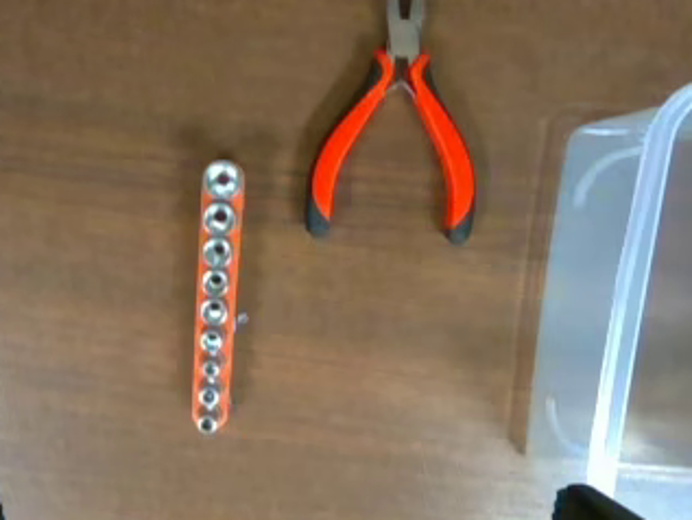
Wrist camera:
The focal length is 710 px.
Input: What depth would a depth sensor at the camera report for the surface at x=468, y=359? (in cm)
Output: 33.5 centimeters.
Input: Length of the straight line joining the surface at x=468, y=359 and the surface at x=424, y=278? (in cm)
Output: 4.4 centimeters.
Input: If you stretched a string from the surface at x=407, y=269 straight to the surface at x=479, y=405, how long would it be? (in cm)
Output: 7.4 centimeters.
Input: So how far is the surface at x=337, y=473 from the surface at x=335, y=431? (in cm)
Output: 2.1 centimeters.
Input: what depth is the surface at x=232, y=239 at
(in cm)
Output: 30.3 centimeters.
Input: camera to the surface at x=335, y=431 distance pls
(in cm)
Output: 33.4 centimeters.
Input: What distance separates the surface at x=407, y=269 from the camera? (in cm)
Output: 32.6 centimeters.
